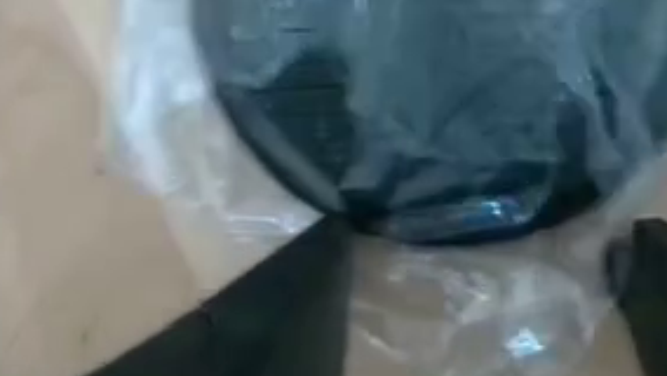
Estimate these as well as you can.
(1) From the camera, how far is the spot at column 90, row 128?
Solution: 10.0 cm
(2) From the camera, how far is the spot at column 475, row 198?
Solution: 9.1 cm
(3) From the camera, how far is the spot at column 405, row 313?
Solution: 9.3 cm
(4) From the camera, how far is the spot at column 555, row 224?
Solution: 9.0 cm
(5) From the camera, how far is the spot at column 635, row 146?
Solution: 8.8 cm
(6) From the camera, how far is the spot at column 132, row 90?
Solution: 10.1 cm
